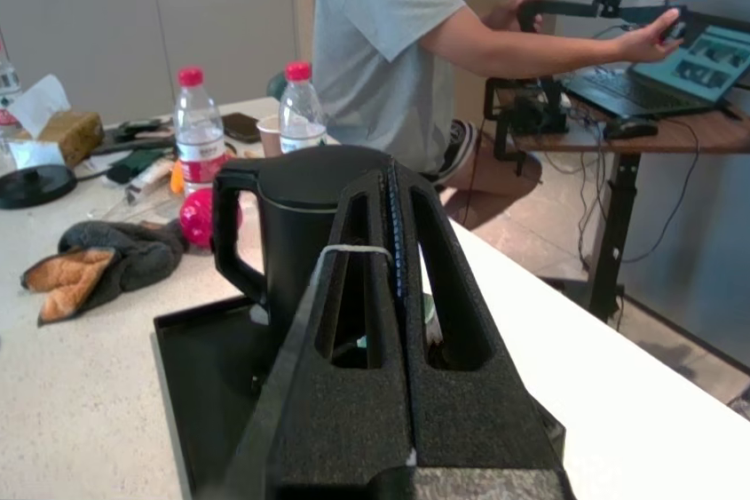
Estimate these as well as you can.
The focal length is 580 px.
Lengthwise, the grey-and-orange cloth located at (114, 257) comes in at around 19.4 cm.
Measured from the camera, the kettle located at (300, 179) is 47.1 cm away.
The actual distance between the grey-and-orange cloth located at (114, 257) and the kettle located at (300, 179) is close to 34.6 cm.
